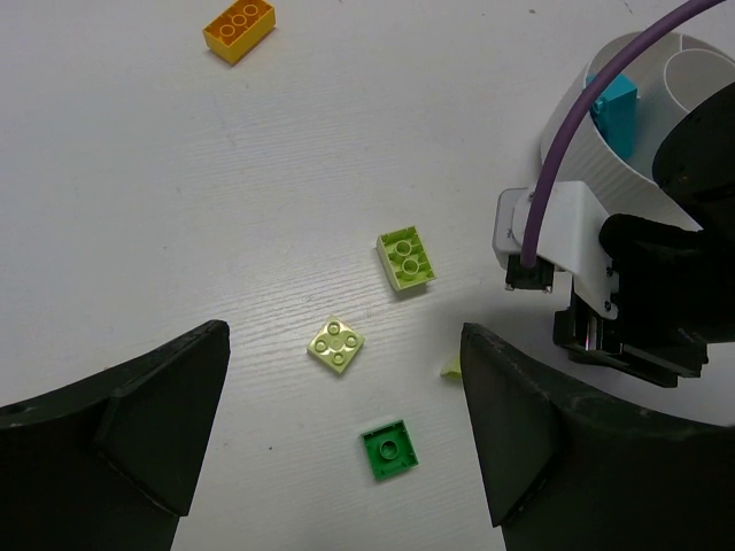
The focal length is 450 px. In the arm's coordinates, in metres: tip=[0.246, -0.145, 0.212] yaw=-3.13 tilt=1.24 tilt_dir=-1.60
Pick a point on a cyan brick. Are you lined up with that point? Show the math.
Cyan brick: at (614, 103)
Where the gripper would land if it went straight down: (322, 394)
Offset right in the image ≈ 0.186 m
Offset up in the image ≈ 0.179 m
Image right, in the arm's axes = (cos(yaw), sin(yaw)) = (cos(-3.13), sin(-3.13)) = (-1.000, -0.012)
Image up, in the arm's axes = (-sin(yaw), cos(yaw)) = (0.012, -1.000)
Move = offset right × image right + offset up × image up = 0.186 × (-1.000, -0.012) + 0.179 × (0.012, -1.000) = (-0.184, -0.181) m
Target = tip + move = (0.246, -0.145) + (-0.184, -0.181) = (0.062, -0.326) m
Distance to move = √((-0.184)² + (-0.181)²) = 0.258 m
Lined up (within 0.02 m)? 0.258 ≥ 0.02, so no
